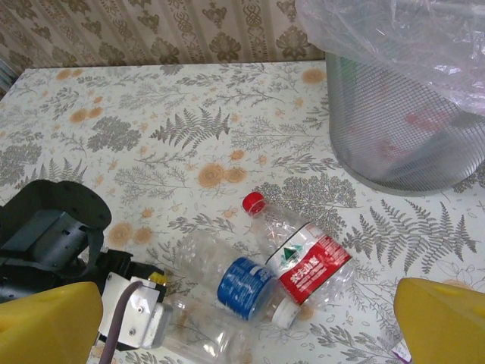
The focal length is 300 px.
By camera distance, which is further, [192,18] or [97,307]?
[192,18]

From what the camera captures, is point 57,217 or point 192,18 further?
point 192,18

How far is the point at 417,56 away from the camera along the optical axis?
20.1cm

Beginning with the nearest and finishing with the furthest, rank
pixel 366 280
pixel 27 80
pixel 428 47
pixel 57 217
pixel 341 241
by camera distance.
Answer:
pixel 428 47, pixel 57 217, pixel 366 280, pixel 341 241, pixel 27 80

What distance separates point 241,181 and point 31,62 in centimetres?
70.0

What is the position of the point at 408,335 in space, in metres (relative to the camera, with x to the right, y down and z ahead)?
(0.049, 0.046, 0.088)

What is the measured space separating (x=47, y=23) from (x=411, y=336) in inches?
33.04

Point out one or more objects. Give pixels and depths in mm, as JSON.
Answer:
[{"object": "red-labelled bottle", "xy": [310, 261], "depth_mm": 351}]

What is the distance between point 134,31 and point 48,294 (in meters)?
0.667

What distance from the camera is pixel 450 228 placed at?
1.221 feet

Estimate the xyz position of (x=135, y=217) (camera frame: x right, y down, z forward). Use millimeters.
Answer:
(-177, 58, 481)

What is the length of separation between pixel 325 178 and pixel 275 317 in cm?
21.0

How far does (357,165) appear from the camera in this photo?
1.314 ft

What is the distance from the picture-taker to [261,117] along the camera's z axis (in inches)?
20.78

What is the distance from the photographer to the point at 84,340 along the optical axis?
0.085 meters

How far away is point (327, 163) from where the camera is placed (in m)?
0.455

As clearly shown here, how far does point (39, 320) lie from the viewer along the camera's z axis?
0.067 meters

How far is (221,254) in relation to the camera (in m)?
0.419
